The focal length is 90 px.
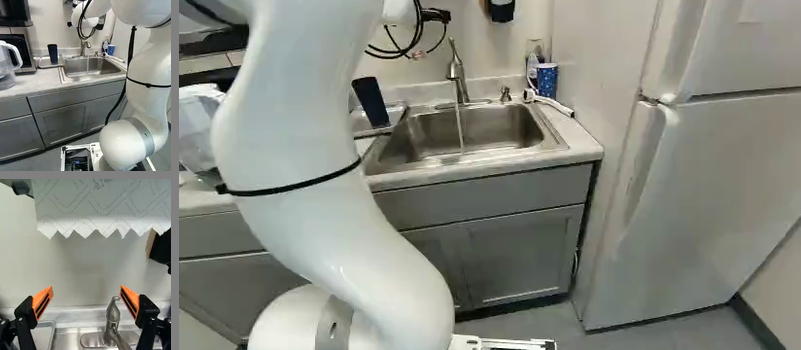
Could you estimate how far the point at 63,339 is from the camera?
1.225 ft

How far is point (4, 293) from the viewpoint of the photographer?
38.5cm

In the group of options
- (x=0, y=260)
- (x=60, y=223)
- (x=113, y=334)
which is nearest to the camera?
(x=60, y=223)

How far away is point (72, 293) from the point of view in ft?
1.280

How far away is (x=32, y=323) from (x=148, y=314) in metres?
0.154

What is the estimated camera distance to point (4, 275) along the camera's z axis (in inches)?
13.58

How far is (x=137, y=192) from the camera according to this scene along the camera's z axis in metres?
0.092

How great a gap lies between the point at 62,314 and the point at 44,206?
45.0 cm

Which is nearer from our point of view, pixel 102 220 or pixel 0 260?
pixel 102 220

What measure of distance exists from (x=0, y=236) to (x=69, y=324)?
1.550ft

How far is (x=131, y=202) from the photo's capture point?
0.312 feet

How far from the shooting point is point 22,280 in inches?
14.02

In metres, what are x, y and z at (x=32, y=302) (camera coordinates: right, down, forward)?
(-0.077, 0.056, 0.123)

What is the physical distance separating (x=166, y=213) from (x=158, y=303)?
0.499 meters

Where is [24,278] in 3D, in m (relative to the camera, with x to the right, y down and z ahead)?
(-0.251, 0.058, 0.352)

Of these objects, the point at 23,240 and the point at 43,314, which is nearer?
the point at 23,240

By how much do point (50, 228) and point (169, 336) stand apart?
17.2 cm

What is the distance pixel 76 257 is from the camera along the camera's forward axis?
0.317 meters

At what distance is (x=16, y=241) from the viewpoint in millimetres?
287

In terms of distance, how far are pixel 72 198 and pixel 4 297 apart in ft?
1.748

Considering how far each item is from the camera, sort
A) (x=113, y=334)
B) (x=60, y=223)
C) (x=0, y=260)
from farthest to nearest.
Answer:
(x=0, y=260) > (x=113, y=334) > (x=60, y=223)

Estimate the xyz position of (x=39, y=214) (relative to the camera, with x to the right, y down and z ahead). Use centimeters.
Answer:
(-4.9, -5.4, 9.4)

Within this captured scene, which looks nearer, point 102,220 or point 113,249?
point 102,220
